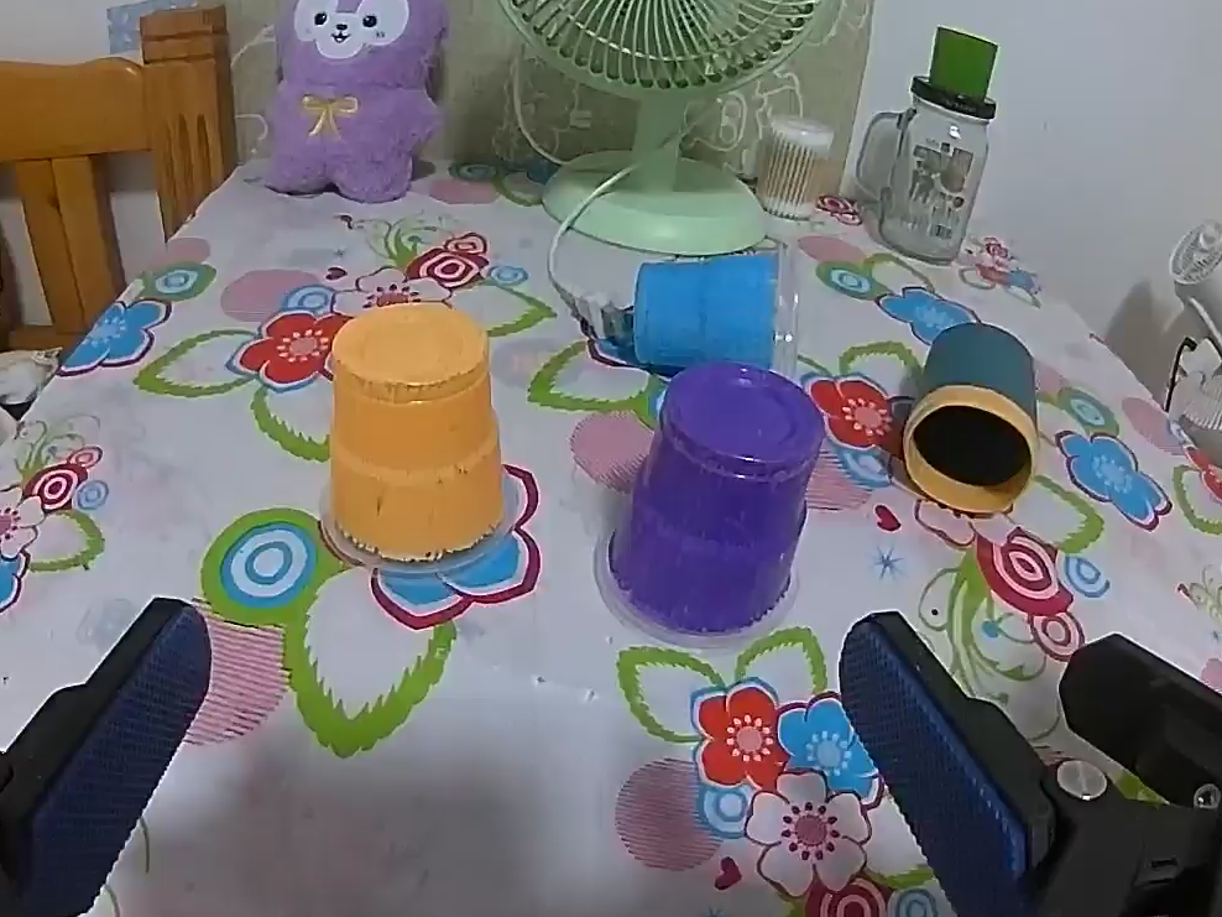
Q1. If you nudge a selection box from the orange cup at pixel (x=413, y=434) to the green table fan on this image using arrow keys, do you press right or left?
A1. Right

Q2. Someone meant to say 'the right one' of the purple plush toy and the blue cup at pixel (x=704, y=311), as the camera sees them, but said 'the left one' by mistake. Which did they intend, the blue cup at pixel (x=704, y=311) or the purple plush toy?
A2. The blue cup

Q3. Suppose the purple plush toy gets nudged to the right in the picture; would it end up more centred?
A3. Yes

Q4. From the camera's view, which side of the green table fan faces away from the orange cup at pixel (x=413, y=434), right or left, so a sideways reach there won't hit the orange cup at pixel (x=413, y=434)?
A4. Right

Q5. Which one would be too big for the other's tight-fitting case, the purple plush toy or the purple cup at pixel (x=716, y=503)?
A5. The purple plush toy

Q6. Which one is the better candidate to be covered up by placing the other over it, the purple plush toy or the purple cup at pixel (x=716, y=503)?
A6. The purple cup

